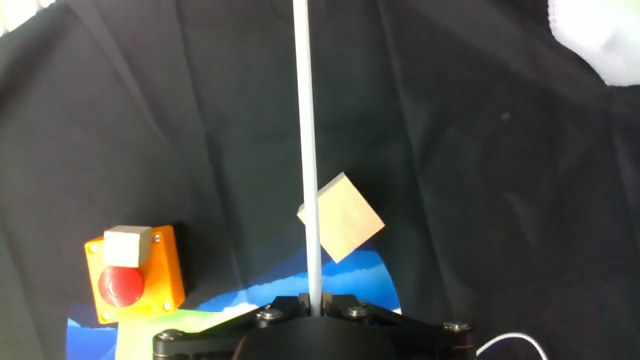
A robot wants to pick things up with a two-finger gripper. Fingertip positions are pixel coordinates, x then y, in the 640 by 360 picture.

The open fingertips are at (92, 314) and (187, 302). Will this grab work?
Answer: Yes

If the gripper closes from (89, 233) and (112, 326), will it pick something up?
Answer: Yes

